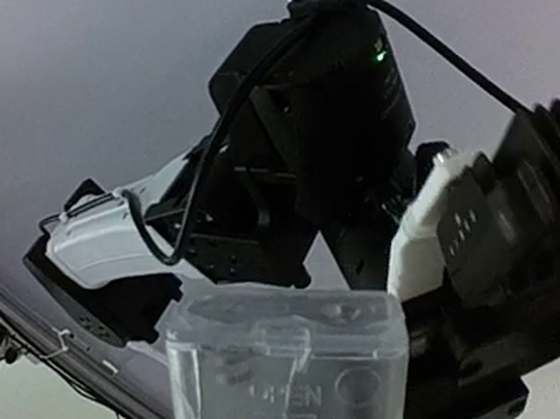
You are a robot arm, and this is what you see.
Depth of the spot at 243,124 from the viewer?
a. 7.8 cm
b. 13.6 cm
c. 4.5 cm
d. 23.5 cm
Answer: d.
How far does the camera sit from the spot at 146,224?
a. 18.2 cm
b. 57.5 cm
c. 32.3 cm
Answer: c.
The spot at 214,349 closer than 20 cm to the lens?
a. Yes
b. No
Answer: a.
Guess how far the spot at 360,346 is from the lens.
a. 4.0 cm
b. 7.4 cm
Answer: b.
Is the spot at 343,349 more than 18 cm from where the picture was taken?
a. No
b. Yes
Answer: a.
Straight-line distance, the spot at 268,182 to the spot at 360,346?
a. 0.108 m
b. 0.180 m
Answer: b.
